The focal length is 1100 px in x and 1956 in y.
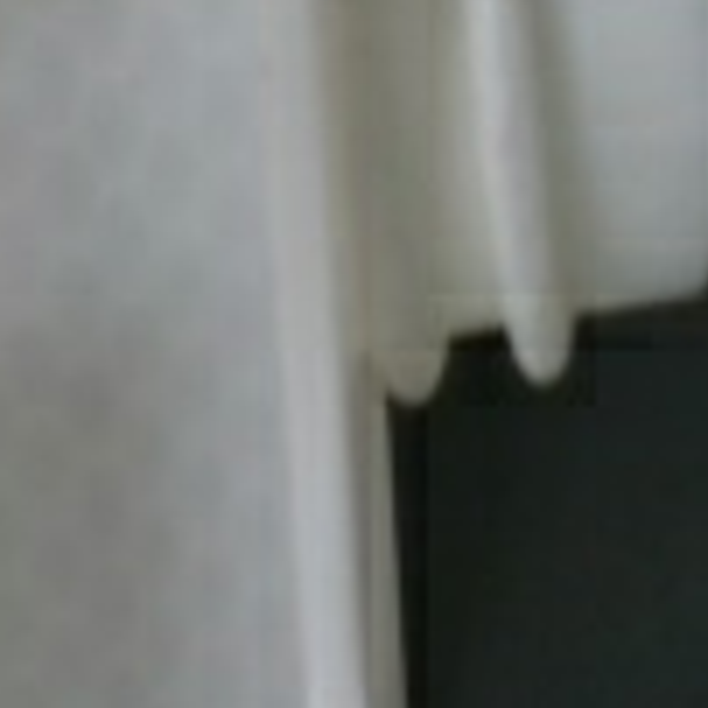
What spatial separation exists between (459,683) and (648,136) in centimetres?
5.9

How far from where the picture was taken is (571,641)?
0.124m

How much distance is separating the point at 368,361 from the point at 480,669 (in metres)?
0.051

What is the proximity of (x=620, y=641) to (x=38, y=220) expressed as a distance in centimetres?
6.8

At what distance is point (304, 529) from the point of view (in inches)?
2.92

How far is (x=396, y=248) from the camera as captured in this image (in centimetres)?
7.8

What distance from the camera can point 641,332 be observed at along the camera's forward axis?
0.116 meters

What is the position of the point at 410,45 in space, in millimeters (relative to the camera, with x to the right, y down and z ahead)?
(4, -12, 75)

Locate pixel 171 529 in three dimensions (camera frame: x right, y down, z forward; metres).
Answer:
(-0.020, 0.011, 0.121)

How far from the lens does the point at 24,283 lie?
4.53 inches

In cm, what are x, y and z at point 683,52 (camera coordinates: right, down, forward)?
(2.3, -1.2, 7.6)

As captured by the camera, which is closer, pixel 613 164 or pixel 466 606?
pixel 613 164

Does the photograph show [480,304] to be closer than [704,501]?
Yes

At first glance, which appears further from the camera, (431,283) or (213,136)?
(213,136)

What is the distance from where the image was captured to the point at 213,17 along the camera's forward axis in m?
0.108

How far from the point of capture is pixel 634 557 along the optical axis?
122mm

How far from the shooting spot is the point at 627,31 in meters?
0.075

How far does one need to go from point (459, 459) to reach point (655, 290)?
0.138 feet

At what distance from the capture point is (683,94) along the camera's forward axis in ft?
0.250
